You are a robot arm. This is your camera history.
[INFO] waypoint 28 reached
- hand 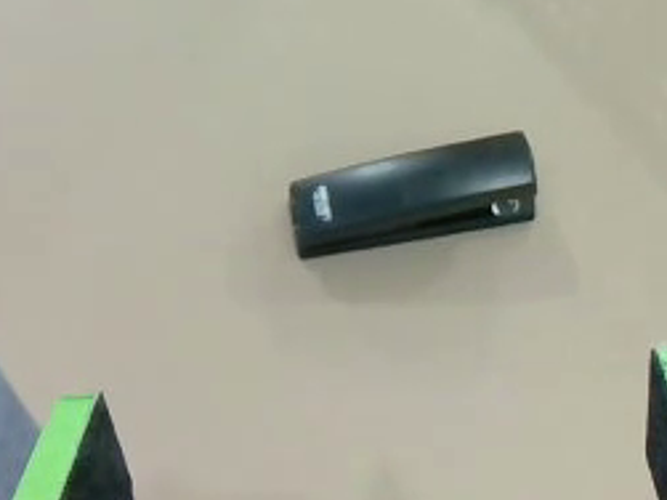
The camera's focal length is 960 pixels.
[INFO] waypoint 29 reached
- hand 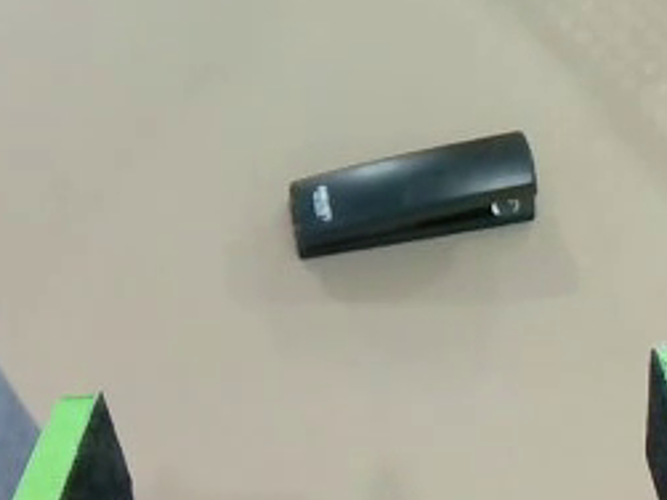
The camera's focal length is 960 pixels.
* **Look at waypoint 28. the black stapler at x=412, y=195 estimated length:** 5 inches
